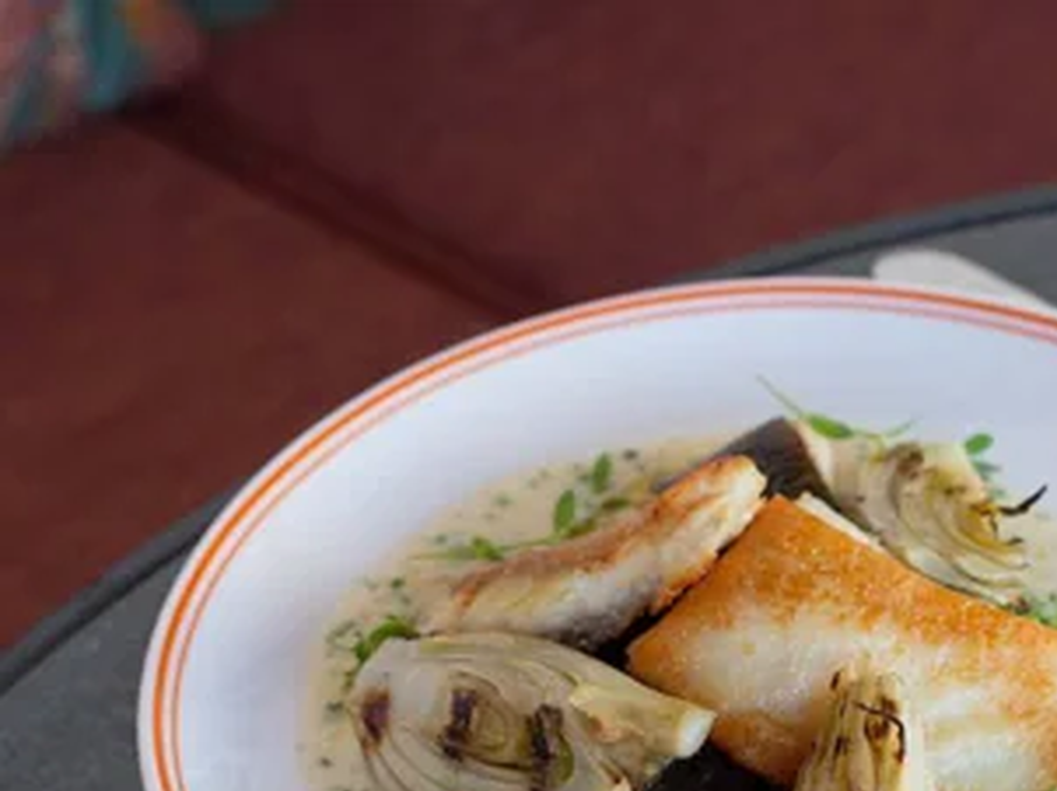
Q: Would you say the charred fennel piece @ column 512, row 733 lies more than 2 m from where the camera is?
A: no
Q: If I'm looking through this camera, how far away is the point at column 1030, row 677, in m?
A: 0.75 m
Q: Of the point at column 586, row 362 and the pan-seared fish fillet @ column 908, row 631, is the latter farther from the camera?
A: no
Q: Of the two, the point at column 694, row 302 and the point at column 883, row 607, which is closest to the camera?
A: the point at column 883, row 607
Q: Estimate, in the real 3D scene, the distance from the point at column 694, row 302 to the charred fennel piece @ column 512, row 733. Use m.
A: 0.18 m
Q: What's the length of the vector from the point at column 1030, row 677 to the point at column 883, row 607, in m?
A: 0.03 m
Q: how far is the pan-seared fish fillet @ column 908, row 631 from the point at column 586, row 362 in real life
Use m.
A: 0.15 m
